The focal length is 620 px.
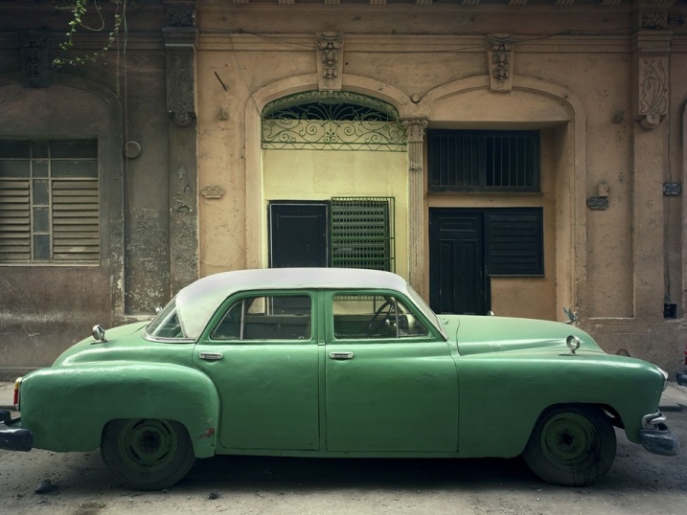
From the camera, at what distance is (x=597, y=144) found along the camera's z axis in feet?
29.2

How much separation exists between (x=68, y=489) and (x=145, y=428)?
795 millimetres

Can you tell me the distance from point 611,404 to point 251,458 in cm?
298

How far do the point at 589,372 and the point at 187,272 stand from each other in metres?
5.67

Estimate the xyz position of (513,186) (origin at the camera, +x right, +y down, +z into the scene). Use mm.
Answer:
(2588, -1089, 9510)

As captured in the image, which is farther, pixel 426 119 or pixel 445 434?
pixel 426 119

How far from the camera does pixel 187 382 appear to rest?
4526mm

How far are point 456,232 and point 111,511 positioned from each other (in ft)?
21.3

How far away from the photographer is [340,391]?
4.58 m

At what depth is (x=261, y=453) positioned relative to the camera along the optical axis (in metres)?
4.65

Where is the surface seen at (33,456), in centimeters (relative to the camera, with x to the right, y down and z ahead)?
(-279, 179, 560)

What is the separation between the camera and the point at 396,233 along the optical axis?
30.4 ft

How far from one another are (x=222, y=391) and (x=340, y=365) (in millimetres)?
891

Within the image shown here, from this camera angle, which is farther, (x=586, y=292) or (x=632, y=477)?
(x=586, y=292)

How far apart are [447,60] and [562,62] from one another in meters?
1.65

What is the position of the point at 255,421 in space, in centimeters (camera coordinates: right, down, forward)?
(-65, 121, 460)

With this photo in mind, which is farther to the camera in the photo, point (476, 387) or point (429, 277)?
point (429, 277)

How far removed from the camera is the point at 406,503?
4414 mm

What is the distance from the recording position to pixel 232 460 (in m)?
5.37

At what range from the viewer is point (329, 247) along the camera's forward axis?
9.16 m

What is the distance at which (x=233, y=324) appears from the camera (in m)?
4.79
